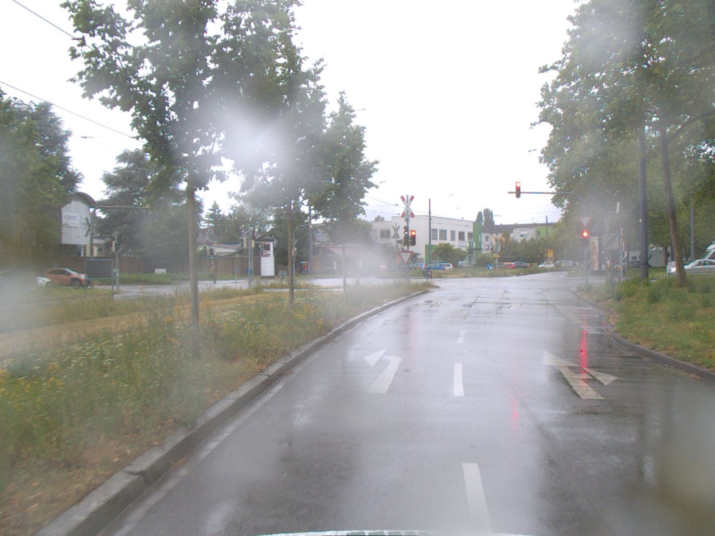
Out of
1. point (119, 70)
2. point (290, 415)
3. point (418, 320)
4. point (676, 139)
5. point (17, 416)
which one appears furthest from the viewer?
point (418, 320)

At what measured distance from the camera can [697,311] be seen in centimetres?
1767

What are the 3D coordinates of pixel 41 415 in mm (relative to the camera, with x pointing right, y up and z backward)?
(-2278, -1010, -5229)

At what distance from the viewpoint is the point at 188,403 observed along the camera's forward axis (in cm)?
674

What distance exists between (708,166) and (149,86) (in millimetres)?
38793

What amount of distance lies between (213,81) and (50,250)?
7134cm

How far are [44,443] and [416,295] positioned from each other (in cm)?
2937

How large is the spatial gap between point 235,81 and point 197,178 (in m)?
1.42

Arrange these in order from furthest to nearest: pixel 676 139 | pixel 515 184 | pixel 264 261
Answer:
pixel 264 261
pixel 515 184
pixel 676 139

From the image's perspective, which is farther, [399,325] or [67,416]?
[399,325]

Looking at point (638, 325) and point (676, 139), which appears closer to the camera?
point (638, 325)

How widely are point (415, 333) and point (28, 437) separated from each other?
32.3 meters

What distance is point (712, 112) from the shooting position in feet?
90.2

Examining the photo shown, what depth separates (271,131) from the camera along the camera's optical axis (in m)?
17.0

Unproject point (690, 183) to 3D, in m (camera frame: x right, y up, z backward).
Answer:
(20.58, 5.00, -44.36)

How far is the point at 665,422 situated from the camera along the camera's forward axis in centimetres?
707

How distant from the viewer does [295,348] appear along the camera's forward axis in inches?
471

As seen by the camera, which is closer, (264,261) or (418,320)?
(418,320)

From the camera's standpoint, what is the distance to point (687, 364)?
1095 cm

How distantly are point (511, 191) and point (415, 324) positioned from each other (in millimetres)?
9882

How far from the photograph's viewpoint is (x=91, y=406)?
627 cm

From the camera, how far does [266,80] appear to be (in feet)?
34.0

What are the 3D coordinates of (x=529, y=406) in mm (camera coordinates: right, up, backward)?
(1880, -1442, -7861)
